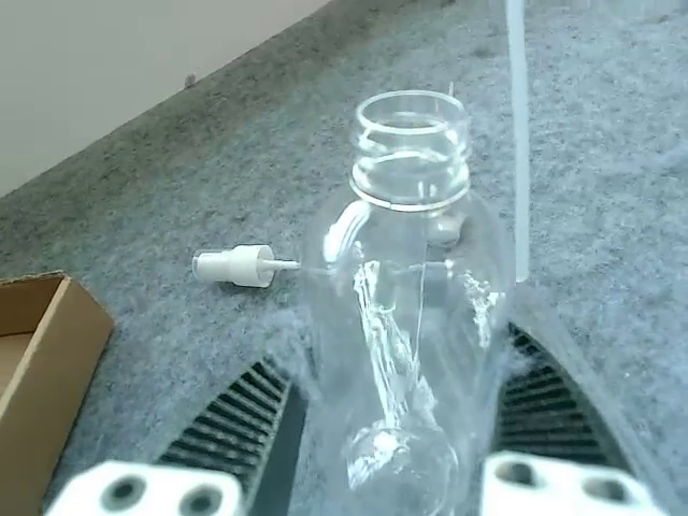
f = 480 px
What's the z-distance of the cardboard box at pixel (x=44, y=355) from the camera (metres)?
0.215 m
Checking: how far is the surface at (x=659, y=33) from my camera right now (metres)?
0.329 m
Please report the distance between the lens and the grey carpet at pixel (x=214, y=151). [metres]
0.368 m
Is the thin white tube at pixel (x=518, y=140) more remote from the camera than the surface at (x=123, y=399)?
yes
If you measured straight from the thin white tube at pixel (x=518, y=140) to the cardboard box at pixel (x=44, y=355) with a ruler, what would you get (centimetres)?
27.3 cm
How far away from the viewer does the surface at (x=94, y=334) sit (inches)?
9.8 in
